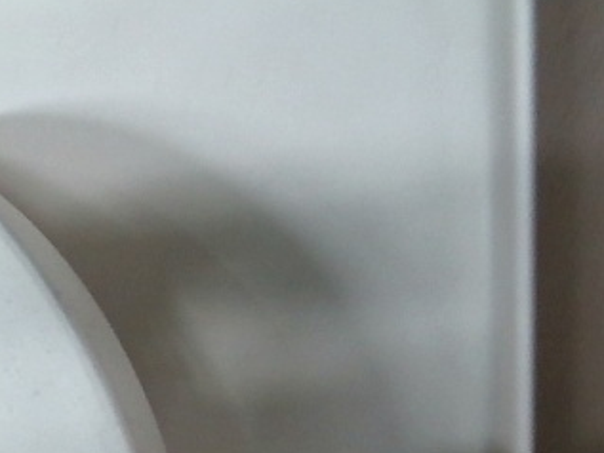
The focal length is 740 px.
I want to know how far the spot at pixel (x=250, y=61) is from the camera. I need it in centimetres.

roughly 18 cm

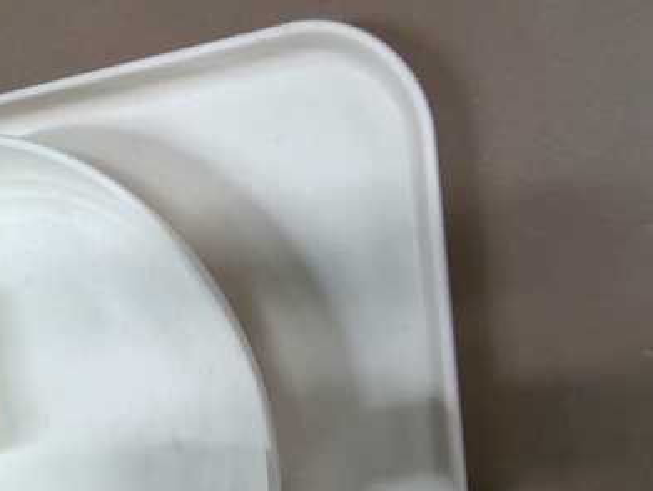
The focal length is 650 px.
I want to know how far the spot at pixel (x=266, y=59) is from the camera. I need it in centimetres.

roughly 19 cm

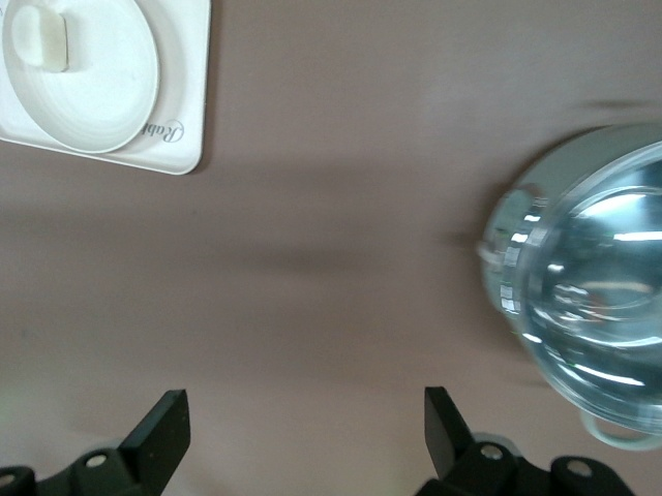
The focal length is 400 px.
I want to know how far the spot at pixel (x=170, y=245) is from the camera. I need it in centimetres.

roughly 52 cm

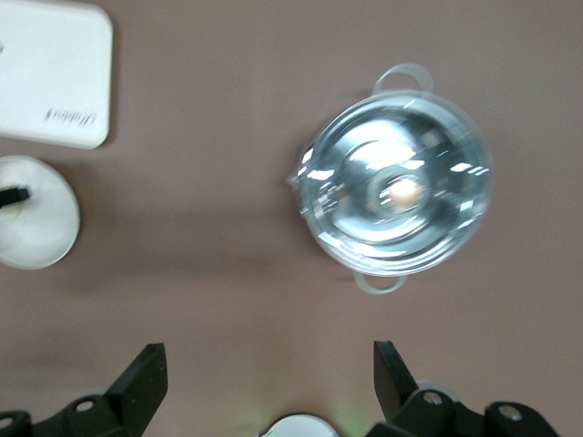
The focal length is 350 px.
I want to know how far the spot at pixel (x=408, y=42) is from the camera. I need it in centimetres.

roughly 55 cm

